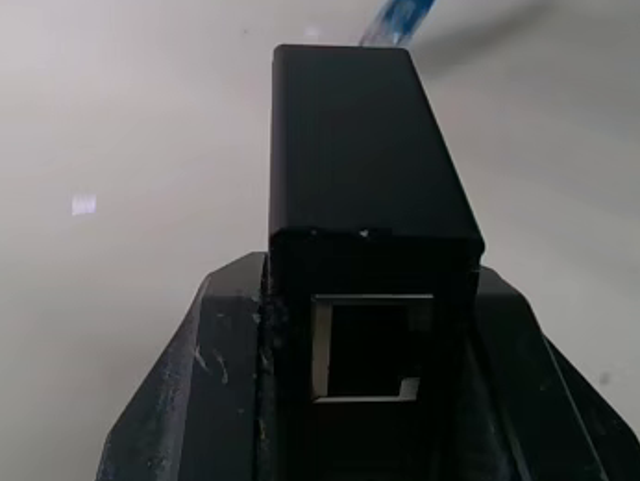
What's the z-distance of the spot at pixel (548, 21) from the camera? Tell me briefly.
The camera sees the spot at pixel (548, 21) at a depth of 21.4 cm.

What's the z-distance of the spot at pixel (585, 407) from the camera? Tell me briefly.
The camera sees the spot at pixel (585, 407) at a depth of 6.8 cm.

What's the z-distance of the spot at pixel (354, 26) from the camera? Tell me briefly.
The camera sees the spot at pixel (354, 26) at a depth of 20.4 cm.

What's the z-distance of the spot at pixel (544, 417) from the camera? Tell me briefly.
The camera sees the spot at pixel (544, 417) at a depth of 6.6 cm.

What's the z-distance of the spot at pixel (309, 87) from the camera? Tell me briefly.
The camera sees the spot at pixel (309, 87) at a depth of 9.1 cm.

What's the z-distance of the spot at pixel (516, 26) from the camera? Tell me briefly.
The camera sees the spot at pixel (516, 26) at a depth of 20.9 cm.

